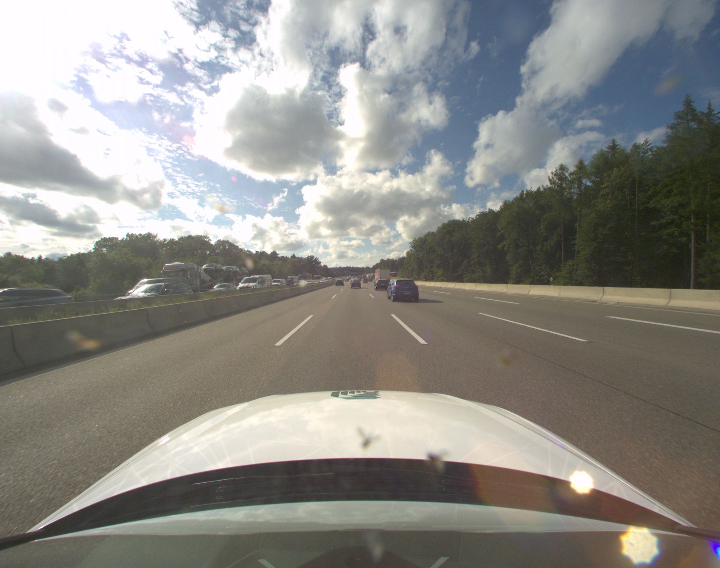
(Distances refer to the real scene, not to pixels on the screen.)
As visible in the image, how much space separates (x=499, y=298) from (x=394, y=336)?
16.1 meters

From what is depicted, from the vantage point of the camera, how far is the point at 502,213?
231ft

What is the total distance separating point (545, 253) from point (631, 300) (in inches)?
2303

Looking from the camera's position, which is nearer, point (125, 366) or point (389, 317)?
point (125, 366)

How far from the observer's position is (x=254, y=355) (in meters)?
6.01

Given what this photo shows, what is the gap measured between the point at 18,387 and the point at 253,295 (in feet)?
46.2

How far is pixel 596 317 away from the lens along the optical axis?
10843 millimetres

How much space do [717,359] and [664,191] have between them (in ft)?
156

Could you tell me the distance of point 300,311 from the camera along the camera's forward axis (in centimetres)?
1482

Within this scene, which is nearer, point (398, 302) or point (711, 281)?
point (398, 302)

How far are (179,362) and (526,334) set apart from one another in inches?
320

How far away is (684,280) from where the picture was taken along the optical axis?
42.8 m

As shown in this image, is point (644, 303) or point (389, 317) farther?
point (644, 303)

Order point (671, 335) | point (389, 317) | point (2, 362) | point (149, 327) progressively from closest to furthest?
point (2, 362) < point (671, 335) < point (149, 327) < point (389, 317)

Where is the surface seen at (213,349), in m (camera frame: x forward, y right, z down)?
(6.64, -3.34, 1.46)

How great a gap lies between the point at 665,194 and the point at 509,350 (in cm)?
5673

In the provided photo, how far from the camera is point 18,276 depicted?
117 feet

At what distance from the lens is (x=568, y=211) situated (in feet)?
188

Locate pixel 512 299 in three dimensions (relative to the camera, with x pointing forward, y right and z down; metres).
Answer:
(20.12, 10.07, 1.00)

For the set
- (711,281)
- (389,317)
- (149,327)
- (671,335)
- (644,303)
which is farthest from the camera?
(711,281)

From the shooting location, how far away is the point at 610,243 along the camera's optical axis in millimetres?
45956

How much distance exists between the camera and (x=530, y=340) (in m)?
7.28

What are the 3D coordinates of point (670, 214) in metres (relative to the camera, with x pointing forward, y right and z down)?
(42.55, 42.99, -9.57)
